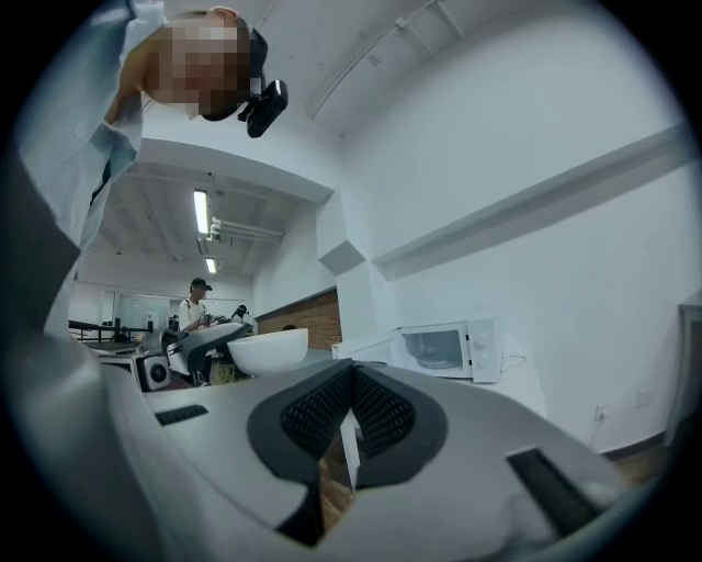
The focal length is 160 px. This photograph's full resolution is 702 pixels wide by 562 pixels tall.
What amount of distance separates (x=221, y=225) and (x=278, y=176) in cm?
196.7

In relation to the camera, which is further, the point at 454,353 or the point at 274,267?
the point at 274,267

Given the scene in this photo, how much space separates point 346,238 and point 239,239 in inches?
126.57

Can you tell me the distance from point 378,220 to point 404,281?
0.455 meters

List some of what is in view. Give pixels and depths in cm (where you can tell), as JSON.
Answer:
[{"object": "bowl", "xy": [270, 349], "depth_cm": 15.2}, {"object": "person", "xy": [197, 303]}]

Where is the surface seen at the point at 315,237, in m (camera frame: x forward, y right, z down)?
(1.877, -0.440, -0.492)

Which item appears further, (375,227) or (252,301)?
(252,301)

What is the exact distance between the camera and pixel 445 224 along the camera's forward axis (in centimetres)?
75.1

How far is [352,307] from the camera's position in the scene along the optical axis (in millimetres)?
1209

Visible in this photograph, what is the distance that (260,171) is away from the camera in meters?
0.959

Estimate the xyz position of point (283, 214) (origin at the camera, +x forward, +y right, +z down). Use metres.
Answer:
(2.724, -1.241, -1.164)

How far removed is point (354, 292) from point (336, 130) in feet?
5.802

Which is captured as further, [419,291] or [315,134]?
[315,134]

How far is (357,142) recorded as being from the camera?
4.386 ft

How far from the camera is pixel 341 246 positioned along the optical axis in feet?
3.710

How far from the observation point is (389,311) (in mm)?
1124

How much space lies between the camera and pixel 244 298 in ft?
14.927

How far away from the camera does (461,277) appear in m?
0.819
